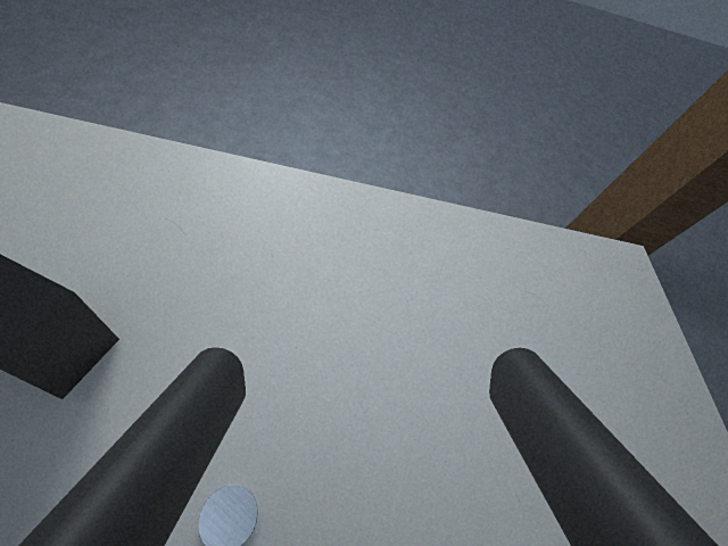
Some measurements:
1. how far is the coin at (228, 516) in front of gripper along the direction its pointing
about 29 mm
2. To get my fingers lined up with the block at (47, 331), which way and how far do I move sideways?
123 mm to the left
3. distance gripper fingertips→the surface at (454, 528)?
about 118 mm
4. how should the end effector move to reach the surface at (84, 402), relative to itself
129 mm to the left; 46 mm down; 53 mm forward
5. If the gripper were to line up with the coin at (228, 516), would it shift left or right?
left
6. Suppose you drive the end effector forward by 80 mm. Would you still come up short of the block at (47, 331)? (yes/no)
no
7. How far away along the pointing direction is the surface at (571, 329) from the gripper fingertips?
about 136 mm
